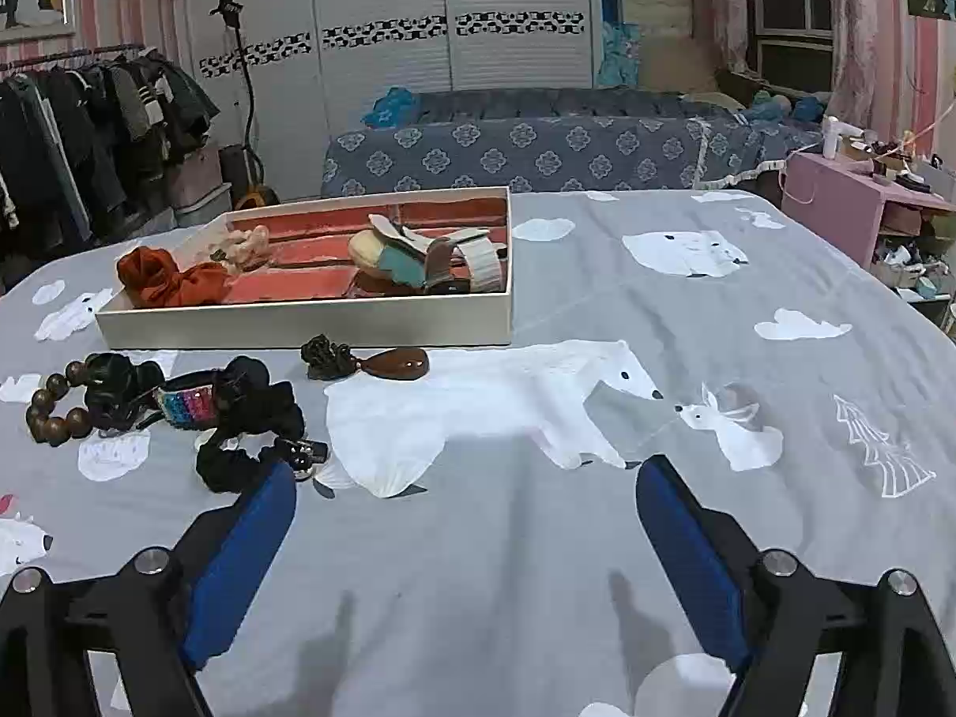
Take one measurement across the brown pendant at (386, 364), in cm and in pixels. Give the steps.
Real size ≈ 4.1 cm
Edges: (360, 364), (429, 364)
Size in the image = 429 − 360 = 69 px
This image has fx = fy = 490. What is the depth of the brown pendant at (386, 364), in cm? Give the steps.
Distance from the camera = focal length × real size ÷ size in the image = 490 × 4.1 ÷ 69 = 29.1 cm
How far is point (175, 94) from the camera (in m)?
2.006
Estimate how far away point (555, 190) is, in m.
1.516
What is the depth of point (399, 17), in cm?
284.0
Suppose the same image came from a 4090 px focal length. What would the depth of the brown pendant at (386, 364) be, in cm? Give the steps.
Distance from the camera = focal length × real size ÷ size in the image = 4090 × 4.1 ÷ 69 = 243.0 cm
